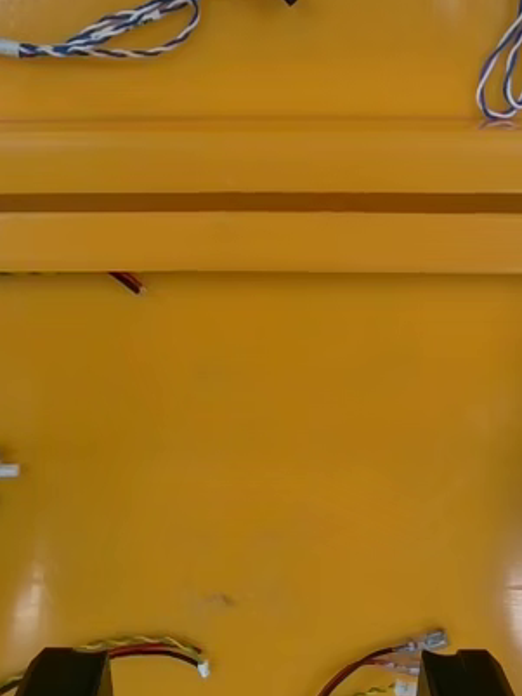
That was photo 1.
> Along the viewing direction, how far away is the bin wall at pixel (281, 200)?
17.2 centimeters
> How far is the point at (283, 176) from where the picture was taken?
16.8 centimeters
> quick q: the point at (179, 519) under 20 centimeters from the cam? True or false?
false
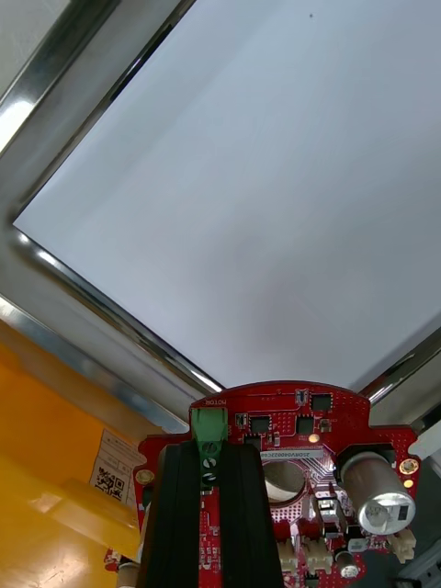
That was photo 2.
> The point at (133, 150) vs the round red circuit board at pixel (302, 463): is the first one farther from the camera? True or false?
true
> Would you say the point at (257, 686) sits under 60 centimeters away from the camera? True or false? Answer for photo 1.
true
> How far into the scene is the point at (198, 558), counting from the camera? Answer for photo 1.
27.2 centimeters
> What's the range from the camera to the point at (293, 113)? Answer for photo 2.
16.3 centimeters
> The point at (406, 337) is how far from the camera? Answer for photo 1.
24.6 centimeters
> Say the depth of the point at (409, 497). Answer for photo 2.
10.4 centimeters
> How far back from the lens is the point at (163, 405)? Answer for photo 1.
25.3 centimeters
